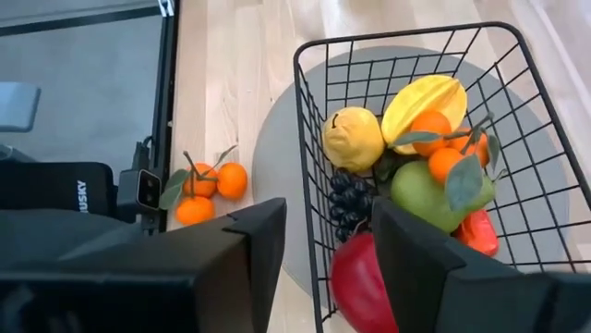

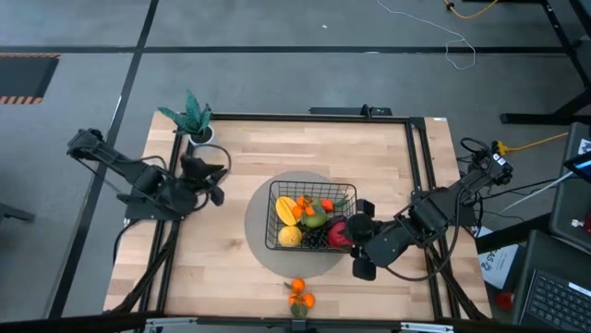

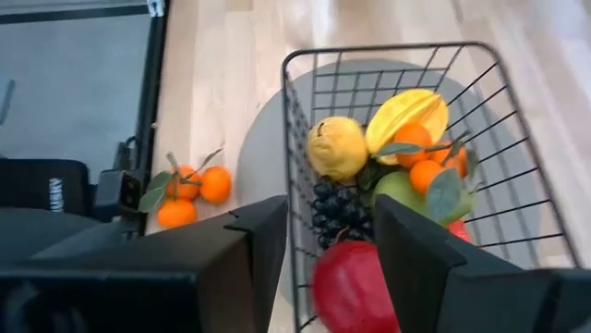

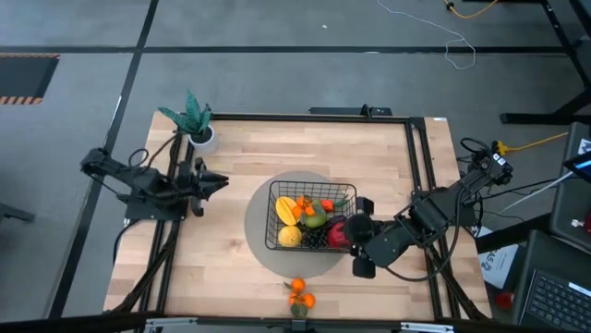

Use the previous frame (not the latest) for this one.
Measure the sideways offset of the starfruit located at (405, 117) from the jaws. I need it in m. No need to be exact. 0.11 to the right
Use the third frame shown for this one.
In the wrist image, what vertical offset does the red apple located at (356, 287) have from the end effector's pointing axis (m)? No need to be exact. 0.10 down
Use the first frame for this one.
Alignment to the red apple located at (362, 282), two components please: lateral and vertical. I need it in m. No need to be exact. 0.04 to the right, 0.10 down
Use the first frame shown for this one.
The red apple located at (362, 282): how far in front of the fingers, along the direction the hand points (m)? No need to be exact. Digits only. 0.07
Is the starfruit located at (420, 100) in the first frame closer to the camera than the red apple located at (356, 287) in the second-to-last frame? Nope
